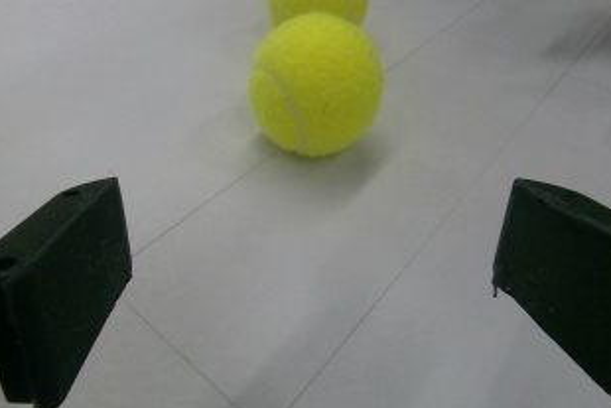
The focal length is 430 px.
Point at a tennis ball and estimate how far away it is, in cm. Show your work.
Pixel: (316, 83)
Edge pixels: (253, 72), (381, 97)
Size in the image = sqrt((381 - 253)^2 + (97 - 72)^2) = 130 px
Physical size: about 6.1 cm
Depth = focal length * physical size / size in the image = 430 * 6.1 / 130 = 20.2 cm
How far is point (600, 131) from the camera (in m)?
0.251
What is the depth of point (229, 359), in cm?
14.8
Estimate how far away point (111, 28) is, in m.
0.314
